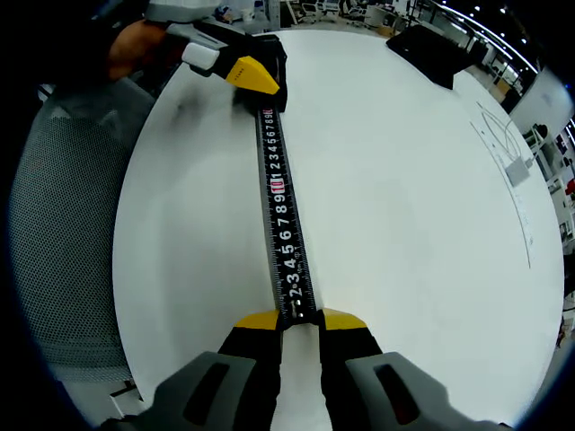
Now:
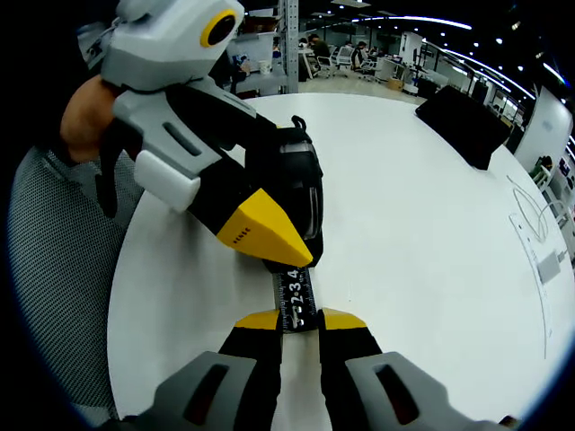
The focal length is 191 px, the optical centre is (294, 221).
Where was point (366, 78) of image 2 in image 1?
[354, 24]
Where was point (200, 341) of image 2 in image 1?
[205, 165]
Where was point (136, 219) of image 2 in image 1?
[151, 122]
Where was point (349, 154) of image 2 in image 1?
[317, 63]
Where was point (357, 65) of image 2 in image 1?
[345, 11]
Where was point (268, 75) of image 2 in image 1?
[250, 22]
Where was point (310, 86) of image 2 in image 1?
[295, 31]
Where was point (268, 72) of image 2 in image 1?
[250, 19]
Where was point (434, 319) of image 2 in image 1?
[386, 149]
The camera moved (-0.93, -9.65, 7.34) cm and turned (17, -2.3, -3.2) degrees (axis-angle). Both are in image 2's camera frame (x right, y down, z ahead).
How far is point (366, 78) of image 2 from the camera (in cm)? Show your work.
Same point in image 1: (354, 24)
Lens distortion: too large to triangulate
Depth ≈ 353.4 cm
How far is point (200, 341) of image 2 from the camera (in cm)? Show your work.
Same point in image 1: (205, 165)
Lens distortion: too large to triangulate
Depth ≈ 10.8 cm
